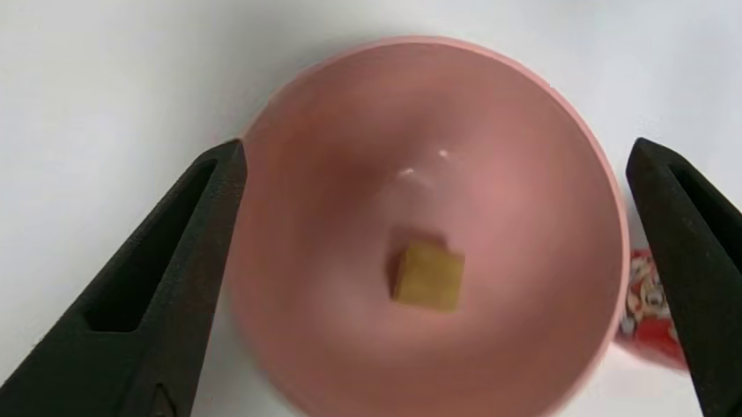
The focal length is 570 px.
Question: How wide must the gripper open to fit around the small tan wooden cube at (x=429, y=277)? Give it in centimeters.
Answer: 2.8 centimeters

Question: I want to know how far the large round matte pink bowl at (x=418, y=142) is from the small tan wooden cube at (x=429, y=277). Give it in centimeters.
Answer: 6.4 centimeters

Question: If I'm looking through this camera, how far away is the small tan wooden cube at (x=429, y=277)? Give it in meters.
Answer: 0.250 meters

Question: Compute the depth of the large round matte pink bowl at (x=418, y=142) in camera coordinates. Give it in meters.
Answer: 0.270 meters

